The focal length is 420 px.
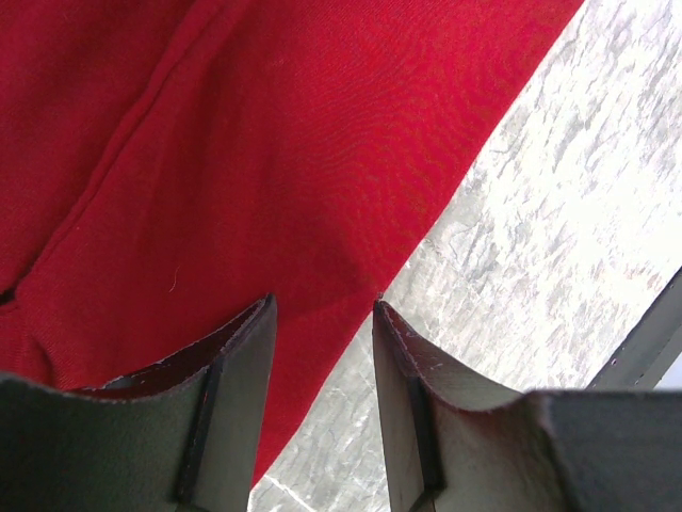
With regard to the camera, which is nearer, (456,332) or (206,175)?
(206,175)

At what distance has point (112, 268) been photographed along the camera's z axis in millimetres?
124

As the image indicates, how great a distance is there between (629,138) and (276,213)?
21.1cm

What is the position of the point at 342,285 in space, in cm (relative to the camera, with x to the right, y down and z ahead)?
(0.1, 1.0, 16.4)

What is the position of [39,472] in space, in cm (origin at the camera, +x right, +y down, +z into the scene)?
(-2.9, 2.1, 4.0)

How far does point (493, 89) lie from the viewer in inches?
6.50

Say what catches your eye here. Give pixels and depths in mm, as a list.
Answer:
- red cloth (266, 139): 129 mm

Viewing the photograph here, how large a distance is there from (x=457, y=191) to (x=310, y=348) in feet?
0.299

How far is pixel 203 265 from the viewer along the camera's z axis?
0.136 metres

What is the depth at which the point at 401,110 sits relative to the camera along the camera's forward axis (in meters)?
0.149

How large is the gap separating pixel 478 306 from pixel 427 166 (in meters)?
0.091

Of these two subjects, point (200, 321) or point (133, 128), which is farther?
point (200, 321)

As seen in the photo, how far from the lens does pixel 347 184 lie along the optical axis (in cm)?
14.9

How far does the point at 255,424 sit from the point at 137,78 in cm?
9.9

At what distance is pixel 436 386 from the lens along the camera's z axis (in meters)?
0.074

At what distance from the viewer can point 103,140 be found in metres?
0.111

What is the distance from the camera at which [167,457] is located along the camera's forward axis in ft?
0.199

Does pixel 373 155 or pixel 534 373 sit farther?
pixel 534 373
